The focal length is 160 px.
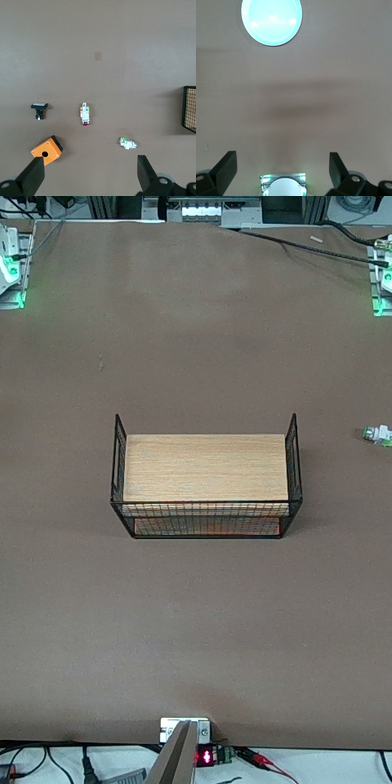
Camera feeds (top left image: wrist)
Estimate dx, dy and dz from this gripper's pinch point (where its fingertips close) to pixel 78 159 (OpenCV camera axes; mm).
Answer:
(-70, 178, 461)

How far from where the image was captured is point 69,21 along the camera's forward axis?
1.854 feet

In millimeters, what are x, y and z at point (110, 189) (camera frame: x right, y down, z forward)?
(51, 376, 640)

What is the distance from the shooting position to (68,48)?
57.6 cm

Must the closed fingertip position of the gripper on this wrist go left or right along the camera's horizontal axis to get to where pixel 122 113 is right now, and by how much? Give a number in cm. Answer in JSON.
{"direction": "right", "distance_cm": 10.1}

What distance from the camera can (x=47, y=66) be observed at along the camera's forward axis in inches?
23.00

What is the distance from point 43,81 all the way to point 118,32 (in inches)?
12.88

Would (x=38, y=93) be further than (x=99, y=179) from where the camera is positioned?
No

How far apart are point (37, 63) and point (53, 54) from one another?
0.223 feet

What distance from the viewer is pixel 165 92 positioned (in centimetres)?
59.3

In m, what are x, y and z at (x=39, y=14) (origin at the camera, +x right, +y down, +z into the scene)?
(-0.205, -0.293, 0.563)

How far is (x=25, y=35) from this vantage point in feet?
1.87

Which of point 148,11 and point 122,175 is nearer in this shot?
point 148,11

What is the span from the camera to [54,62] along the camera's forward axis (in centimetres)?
58.2

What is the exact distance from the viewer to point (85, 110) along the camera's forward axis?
0.57 metres

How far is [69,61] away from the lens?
22.90 inches

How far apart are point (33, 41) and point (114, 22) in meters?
0.30

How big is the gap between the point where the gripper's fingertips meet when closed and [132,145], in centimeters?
45.5

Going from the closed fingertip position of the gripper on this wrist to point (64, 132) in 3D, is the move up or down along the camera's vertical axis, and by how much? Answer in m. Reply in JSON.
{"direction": "down", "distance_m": 0.071}

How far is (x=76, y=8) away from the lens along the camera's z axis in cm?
55.9

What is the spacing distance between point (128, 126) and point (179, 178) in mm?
312

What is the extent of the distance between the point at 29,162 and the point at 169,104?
593mm

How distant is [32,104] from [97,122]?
25.6 centimetres

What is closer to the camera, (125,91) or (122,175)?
(125,91)

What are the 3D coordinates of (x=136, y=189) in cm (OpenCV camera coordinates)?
(15.7, 37.8, 63.9)
